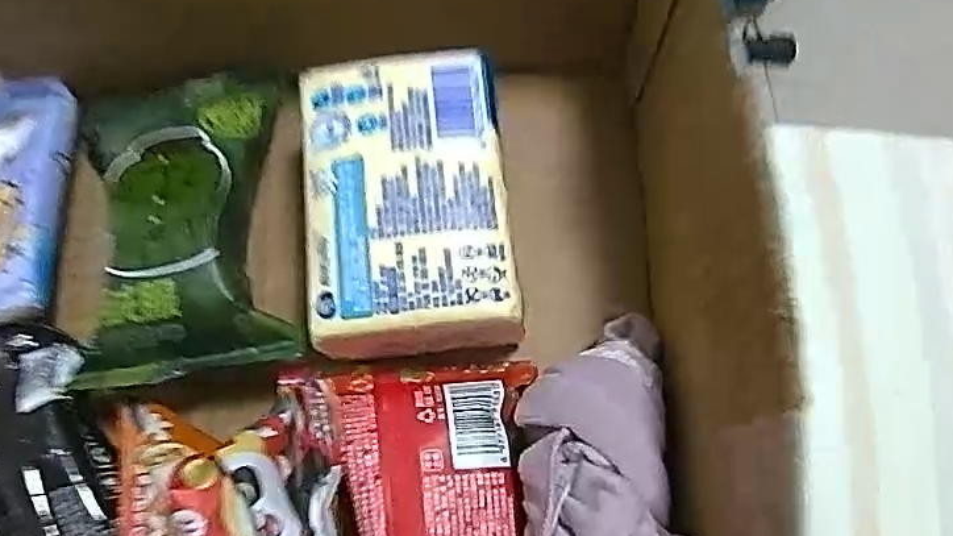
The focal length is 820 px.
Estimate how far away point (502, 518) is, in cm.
23.3
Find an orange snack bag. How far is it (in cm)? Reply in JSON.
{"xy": [195, 526], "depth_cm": 22.8}
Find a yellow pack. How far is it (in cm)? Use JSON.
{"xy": [412, 203], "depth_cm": 23.7}
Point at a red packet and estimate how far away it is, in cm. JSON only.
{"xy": [438, 519], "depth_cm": 23.0}
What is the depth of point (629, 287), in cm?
27.6
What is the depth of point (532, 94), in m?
0.29
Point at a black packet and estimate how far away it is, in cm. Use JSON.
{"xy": [30, 493], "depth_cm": 24.7}
